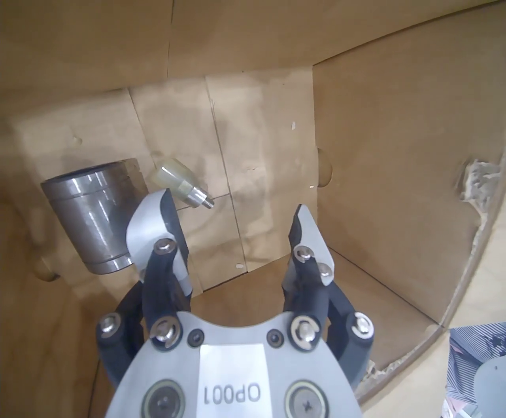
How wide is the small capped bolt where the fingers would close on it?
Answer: 2.8 centimeters
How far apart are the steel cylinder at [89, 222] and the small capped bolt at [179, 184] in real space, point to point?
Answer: 7.4 centimeters
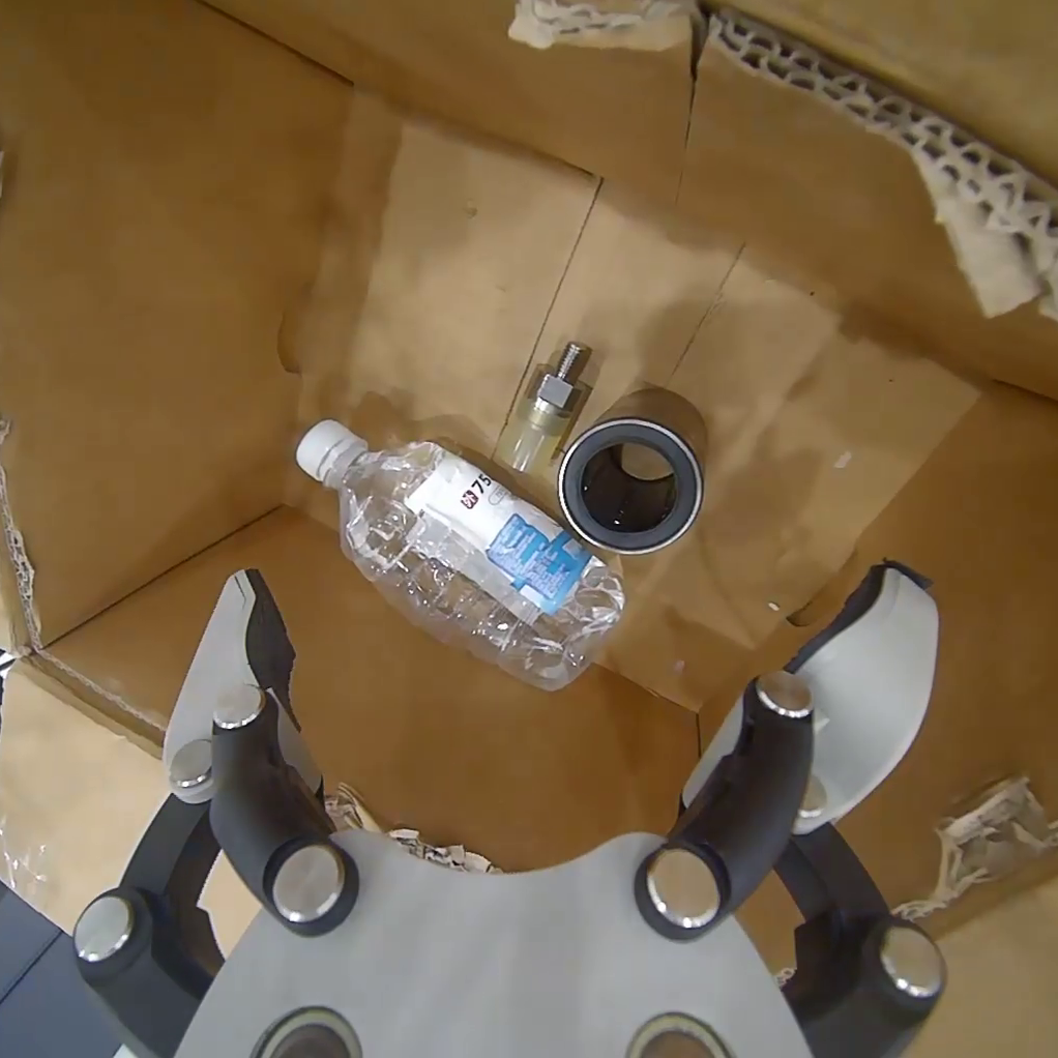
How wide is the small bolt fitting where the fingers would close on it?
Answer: 2.8 centimeters
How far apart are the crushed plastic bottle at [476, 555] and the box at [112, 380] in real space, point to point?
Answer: 16.1 centimeters
